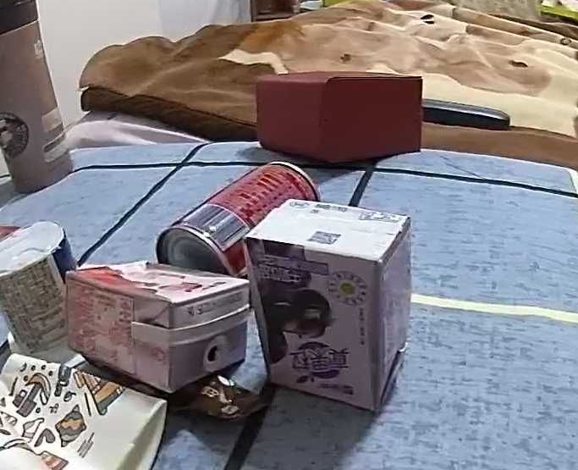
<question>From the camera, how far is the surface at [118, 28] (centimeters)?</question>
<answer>Maybe 163.0 centimeters.</answer>
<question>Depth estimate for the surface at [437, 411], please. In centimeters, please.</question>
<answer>I'd say 19.1 centimeters.</answer>
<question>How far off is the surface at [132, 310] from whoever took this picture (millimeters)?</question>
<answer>Somewhere near 194 millimeters.</answer>
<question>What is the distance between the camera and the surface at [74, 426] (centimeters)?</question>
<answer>I'd estimate 18.7 centimeters.</answer>
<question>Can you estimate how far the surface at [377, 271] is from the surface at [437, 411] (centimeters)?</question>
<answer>7.1 centimeters or so.</answer>
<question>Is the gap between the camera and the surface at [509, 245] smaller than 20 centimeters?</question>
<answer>no</answer>
